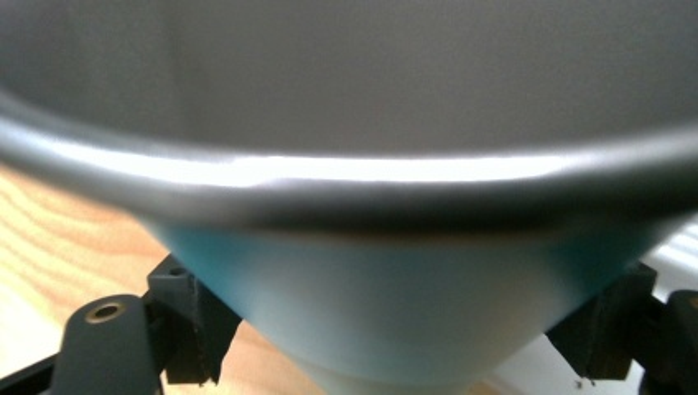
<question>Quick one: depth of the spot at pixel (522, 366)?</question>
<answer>Estimated at 0.148 m.</answer>
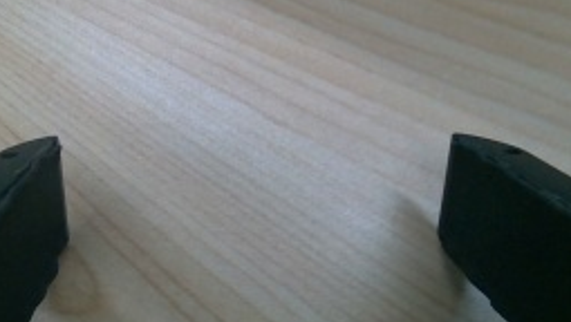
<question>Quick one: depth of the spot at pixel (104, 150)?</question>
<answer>Estimated at 0.107 m.</answer>
